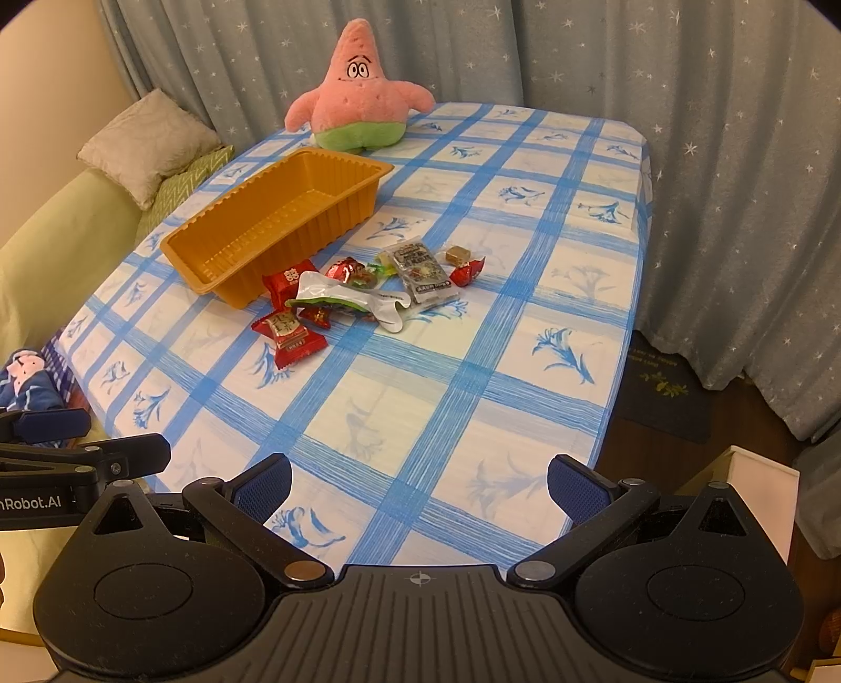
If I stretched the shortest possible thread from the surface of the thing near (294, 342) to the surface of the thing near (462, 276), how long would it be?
about 13.3 cm
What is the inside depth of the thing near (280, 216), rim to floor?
about 6.3 cm
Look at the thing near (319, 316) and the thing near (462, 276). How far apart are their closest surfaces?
about 12.4 cm
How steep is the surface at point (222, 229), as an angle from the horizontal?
about 75 degrees
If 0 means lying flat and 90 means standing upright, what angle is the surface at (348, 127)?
about 86 degrees
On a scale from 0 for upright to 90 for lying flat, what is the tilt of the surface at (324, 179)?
about 16 degrees
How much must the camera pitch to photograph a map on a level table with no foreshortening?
about 40 degrees
